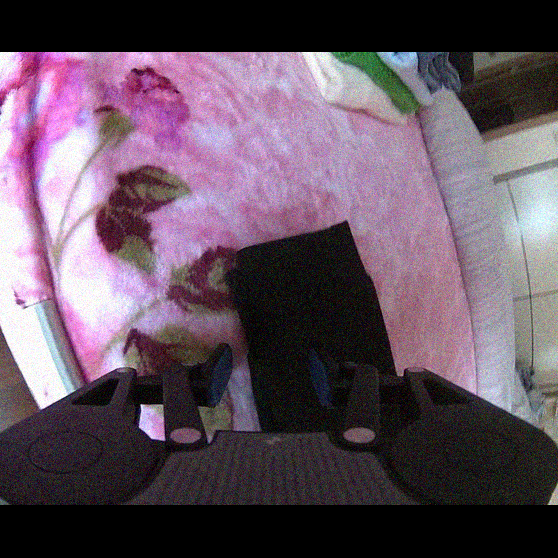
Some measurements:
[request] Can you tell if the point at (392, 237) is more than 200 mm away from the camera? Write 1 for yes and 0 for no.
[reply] 1
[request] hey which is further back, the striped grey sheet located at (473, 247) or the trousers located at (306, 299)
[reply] striped grey sheet
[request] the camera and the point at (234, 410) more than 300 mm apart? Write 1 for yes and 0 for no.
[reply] 0
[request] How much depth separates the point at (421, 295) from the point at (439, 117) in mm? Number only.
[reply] 126
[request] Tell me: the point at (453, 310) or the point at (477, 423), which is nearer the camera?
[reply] point at (477, 423)
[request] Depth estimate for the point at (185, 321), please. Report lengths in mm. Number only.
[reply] 158
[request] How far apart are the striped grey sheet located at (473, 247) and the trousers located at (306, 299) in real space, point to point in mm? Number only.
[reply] 681
